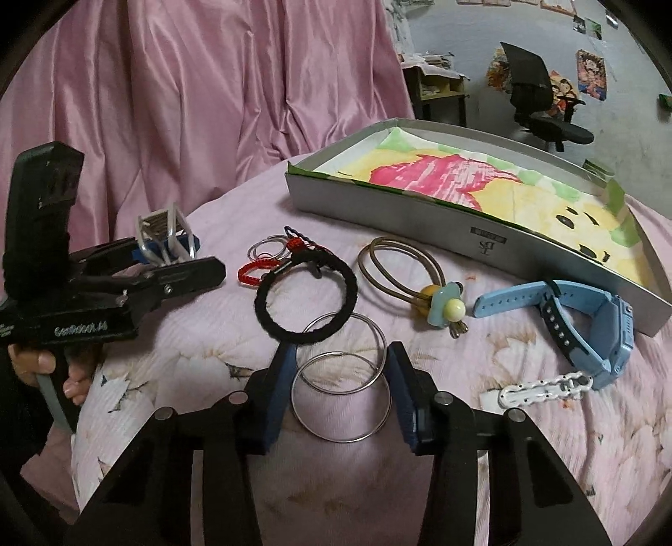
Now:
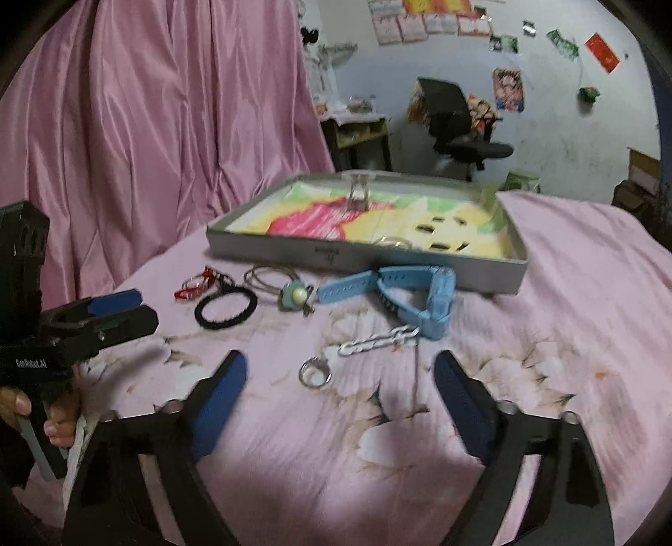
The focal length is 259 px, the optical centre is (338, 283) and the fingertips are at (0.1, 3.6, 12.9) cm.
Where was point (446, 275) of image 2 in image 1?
[628, 311]
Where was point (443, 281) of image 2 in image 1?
[627, 320]
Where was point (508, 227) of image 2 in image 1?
[643, 245]
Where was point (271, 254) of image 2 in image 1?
[392, 221]
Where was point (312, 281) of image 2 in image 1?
[457, 276]
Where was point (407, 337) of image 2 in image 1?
[581, 390]
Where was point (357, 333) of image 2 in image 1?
[522, 373]
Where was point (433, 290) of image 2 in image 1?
[620, 332]
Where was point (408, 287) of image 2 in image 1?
[567, 306]
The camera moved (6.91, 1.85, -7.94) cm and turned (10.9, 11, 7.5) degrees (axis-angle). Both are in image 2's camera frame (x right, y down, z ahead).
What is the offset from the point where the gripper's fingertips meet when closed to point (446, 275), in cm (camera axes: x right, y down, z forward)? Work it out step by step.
Match in image 1: (628, 311)
Lens distortion: too large to triangulate
Estimated depth: about 18.0 cm
Right of the camera: about 8.0 cm
Down from the camera: about -0.6 cm
Offset = (right, down, depth) - fingertips = (8.0, -0.6, 18.0) - (0.1, 3.6, 12.9) = (7.9, -4.2, 5.1) cm
Between the fingers? no
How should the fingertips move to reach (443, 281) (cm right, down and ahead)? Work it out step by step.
Match in image 1: (627, 320)
Lens distortion: too large to triangulate
Estimated depth: about 17.6 cm
Right of the camera: about 7.6 cm
Down from the camera: about -0.1 cm
Offset = (right, down, depth) - fingertips = (7.6, -0.1, 17.6) - (0.1, 3.6, 12.9) = (7.5, -3.7, 4.7) cm
Between the fingers? no
